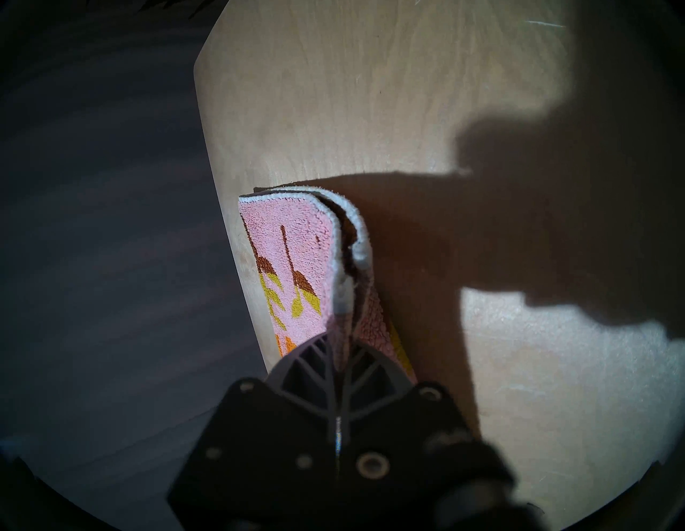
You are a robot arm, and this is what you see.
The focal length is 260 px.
> Is the spot at x=577, y=184 more in the foreground than the spot at x=397, y=273? Return JSON.
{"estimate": true}
> In three-dimensional space, how far apart are the spot at x=432, y=34 and the spot at x=440, y=162? Answer in metres. Return JSON.
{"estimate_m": 0.057}
> From the viewpoint of this shot, is the spot at x=440, y=162 under 0.05 meters away? Return JSON.
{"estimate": false}
> From where the camera stands, is the spot at x=442, y=141 or the spot at x=551, y=47 closer? Return JSON.
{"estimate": "spot at x=551, y=47"}
> Which one is closer up, the spot at x=432, y=34 or the spot at x=149, y=390? Return JSON.
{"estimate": "spot at x=432, y=34"}
